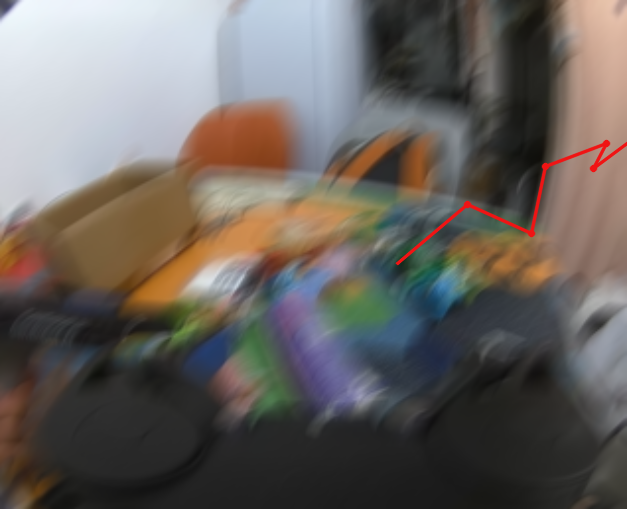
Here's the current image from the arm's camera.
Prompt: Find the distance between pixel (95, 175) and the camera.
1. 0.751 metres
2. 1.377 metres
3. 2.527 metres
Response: 1. 0.751 metres

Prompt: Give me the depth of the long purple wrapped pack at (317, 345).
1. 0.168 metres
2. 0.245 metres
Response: 1. 0.168 metres

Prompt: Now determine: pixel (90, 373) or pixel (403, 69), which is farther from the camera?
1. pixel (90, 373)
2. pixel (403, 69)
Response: 2. pixel (403, 69)

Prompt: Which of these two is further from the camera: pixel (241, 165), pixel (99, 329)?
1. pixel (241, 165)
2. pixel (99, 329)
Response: 1. pixel (241, 165)

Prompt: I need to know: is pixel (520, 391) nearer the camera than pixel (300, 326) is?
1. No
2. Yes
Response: 2. Yes

